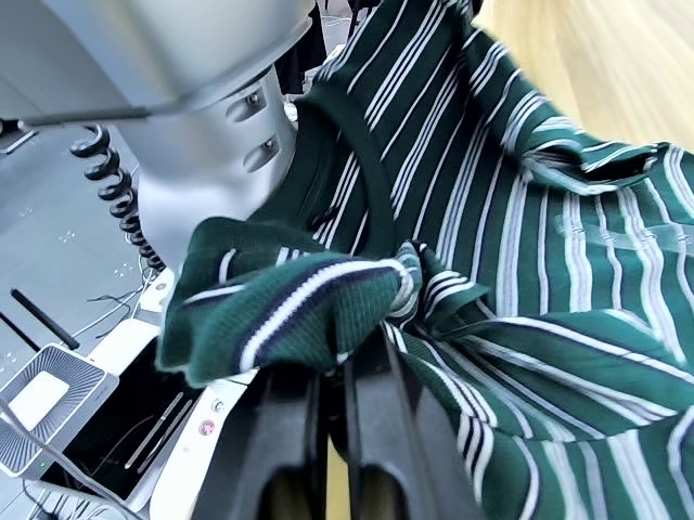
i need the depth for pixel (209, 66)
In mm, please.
109 mm
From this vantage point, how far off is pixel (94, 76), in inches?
4.0 in
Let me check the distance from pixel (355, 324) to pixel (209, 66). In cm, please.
10.2 cm
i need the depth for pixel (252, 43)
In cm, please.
11.3 cm
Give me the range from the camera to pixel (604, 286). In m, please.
0.170 m
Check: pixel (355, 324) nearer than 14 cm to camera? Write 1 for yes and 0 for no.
1
